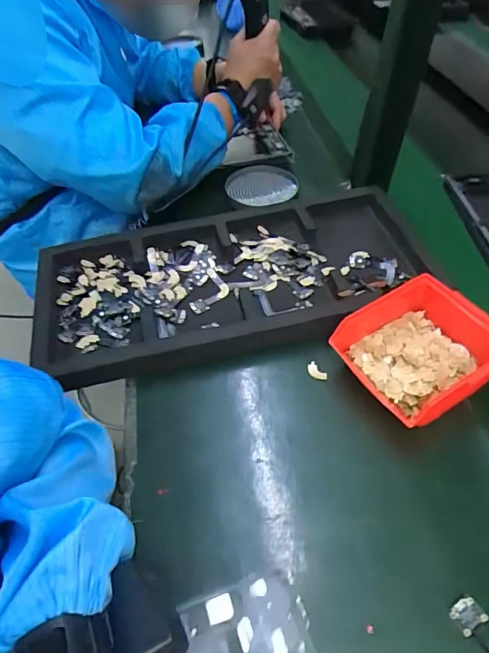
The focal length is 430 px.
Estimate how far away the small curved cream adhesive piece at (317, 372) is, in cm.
48.3
